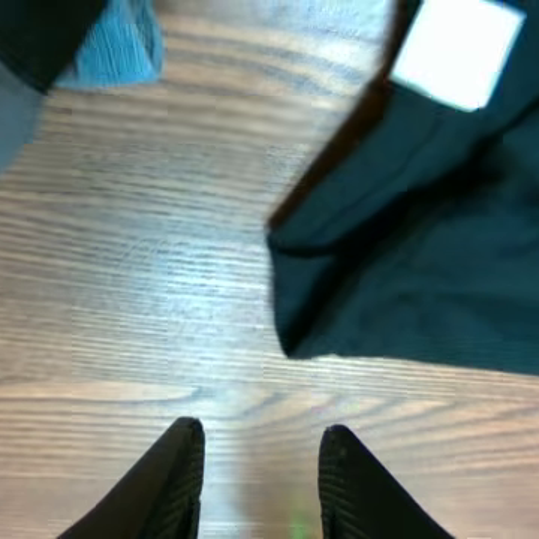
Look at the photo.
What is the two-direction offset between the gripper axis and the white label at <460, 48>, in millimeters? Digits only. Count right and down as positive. [64, -68]
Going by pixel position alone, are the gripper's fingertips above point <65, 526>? yes
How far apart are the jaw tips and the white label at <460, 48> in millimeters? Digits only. 138
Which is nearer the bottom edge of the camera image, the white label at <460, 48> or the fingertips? the fingertips
